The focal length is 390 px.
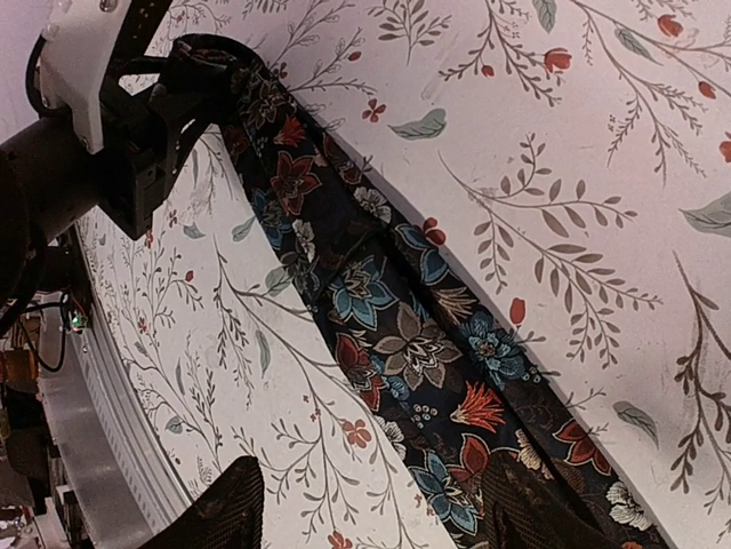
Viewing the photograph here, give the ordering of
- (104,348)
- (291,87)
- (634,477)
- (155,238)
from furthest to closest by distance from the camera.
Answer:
(104,348) > (155,238) > (291,87) > (634,477)

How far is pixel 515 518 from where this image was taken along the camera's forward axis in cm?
6.9

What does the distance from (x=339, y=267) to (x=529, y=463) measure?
0.109m

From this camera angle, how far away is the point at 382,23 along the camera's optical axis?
176 mm

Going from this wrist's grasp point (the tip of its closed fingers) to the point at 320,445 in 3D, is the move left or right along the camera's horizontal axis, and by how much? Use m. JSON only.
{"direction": "left", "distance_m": 0.025}

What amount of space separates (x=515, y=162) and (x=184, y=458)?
11.98 inches

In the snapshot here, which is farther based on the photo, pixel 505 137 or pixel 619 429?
pixel 505 137

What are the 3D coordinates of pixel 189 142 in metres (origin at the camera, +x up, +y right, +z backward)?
(0.078, -0.108, -0.211)

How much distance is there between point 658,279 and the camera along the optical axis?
0.355 ft

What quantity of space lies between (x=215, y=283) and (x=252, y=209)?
0.206 ft

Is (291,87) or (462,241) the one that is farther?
(291,87)

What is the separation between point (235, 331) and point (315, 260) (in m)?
0.087

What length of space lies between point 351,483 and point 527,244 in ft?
0.456

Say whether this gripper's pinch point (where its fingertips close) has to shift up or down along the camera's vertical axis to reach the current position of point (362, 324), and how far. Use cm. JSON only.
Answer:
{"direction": "up", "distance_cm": 3.1}

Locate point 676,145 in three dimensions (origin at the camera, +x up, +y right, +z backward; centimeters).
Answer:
(4.5, 11.1, -10.3)

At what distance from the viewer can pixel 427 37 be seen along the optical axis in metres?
0.161

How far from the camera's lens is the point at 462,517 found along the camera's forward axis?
13.2 cm

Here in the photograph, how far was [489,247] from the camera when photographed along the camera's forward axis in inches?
5.67

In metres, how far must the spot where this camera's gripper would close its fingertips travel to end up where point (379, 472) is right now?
0.084

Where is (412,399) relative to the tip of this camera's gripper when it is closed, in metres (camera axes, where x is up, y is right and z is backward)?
(0.003, 0.017, -0.052)

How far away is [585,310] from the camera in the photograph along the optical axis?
0.123 m

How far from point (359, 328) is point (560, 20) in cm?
15.7

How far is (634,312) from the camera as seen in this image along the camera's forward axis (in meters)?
0.113

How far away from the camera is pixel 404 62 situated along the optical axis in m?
0.167

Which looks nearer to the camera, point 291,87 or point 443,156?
point 443,156

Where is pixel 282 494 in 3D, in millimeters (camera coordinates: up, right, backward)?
(-132, -50, -201)

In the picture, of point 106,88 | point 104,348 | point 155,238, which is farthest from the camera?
point 104,348
